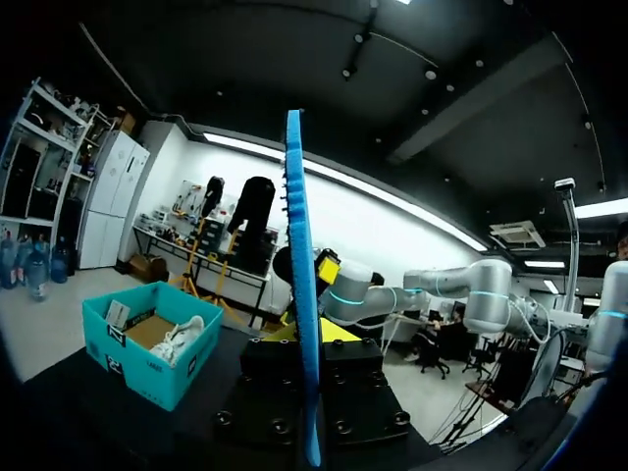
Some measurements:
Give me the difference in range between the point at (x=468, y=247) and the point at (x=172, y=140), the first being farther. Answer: 1.21 m
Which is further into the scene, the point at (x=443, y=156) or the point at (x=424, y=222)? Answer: the point at (x=424, y=222)
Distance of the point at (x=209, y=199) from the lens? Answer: 2.36 m
